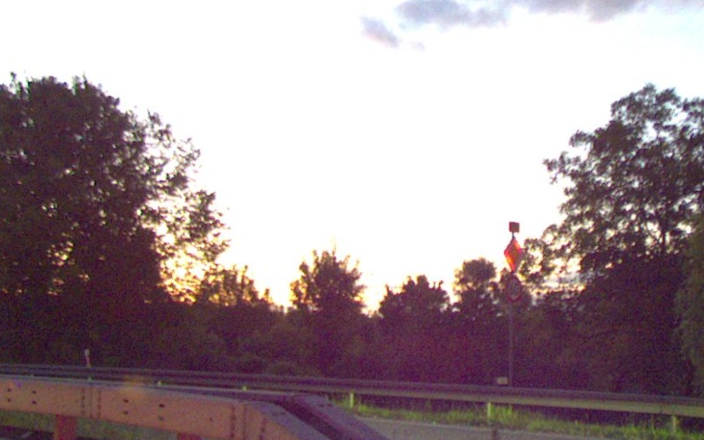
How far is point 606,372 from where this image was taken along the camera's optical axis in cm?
3183

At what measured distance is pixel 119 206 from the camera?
33.4 m

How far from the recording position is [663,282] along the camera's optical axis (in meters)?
31.0

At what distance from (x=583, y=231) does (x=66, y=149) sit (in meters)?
20.2

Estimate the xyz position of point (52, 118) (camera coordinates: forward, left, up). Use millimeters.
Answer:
(35681, 11291, 3639)

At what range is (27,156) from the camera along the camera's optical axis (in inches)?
1385

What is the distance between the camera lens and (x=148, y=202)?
33577mm

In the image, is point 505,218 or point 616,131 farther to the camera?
point 616,131

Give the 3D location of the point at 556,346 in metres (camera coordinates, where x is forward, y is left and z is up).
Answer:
(36.02, -8.30, -5.00)

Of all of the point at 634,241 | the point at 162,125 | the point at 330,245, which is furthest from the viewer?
the point at 330,245

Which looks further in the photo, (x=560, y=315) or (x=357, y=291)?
(x=357, y=291)

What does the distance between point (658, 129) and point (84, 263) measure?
2175 centimetres

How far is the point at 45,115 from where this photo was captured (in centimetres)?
3552

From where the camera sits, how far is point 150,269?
34.0 m

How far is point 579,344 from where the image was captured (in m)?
37.0

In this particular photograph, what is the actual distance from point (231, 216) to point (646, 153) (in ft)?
54.5

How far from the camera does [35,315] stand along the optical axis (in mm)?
39011

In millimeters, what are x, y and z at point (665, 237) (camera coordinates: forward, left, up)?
(33192, -11667, -653)

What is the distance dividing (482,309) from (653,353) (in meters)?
7.07

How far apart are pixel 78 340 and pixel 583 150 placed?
20.7m

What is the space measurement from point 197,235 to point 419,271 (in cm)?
4506

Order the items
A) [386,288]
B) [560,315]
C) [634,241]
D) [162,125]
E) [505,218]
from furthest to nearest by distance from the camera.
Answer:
[386,288] > [162,125] > [560,315] > [634,241] > [505,218]

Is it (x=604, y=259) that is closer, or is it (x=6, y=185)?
(x=604, y=259)
